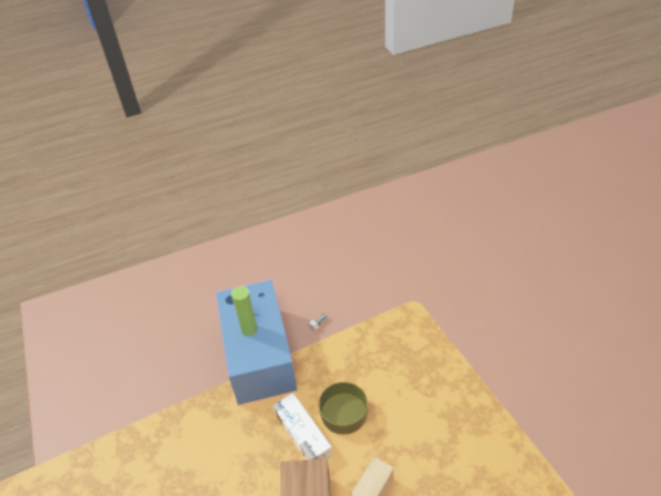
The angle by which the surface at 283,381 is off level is 90°.
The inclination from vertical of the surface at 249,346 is 90°.
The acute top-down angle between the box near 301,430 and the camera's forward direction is 30°.
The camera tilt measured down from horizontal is 45°.
